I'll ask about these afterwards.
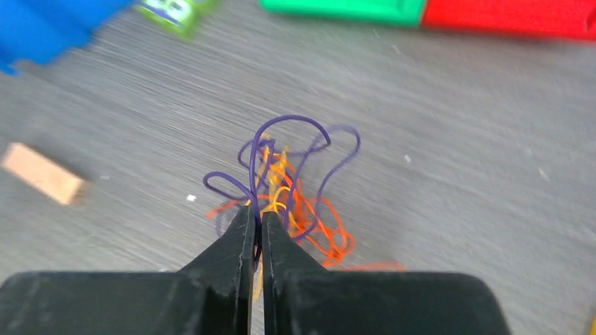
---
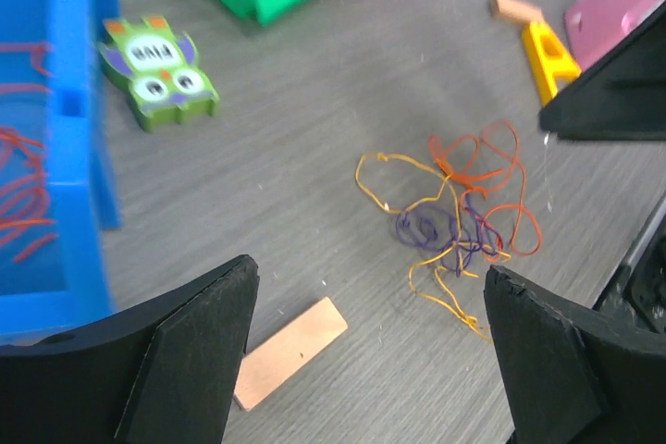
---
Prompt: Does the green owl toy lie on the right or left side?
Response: left

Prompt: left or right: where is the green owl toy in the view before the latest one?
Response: left

